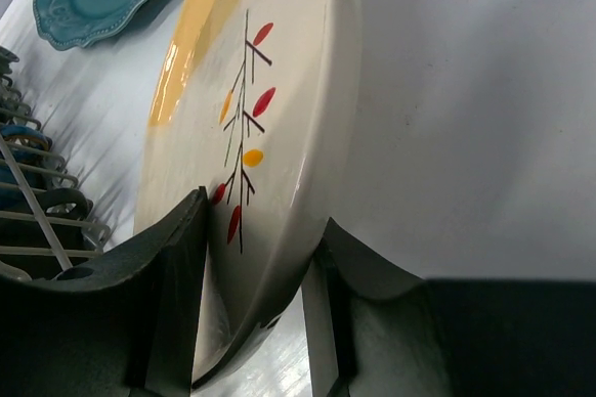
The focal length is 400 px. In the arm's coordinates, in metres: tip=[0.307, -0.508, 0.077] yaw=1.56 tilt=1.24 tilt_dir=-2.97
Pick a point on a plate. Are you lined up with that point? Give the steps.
Plate: pixel (254, 109)
Where the gripper would land, going straight down: (256, 201)
Gap right in the picture ≈ 0.014 m
Gap up in the picture ≈ 0.024 m
Picture right, in the arm's axes = (cos(yaw), sin(yaw)) = (cos(1.56), sin(1.56)) = (0.011, 1.000)
Picture up, in the arm's axes = (-sin(yaw), cos(yaw)) = (-1.000, 0.011)
Move = gap right × picture right + gap up × picture up = 0.014 × (0.011, 1.000) + 0.024 × (-1.000, 0.011) = (-0.024, 0.014) m
Target = tip + move = (0.307, -0.508) + (-0.024, 0.014) = (0.283, -0.494) m
Distance to move = √((-0.024)² + 0.014²) = 0.028 m
Lined up (within 0.02 m)? 0.028 ≥ 0.02, so no
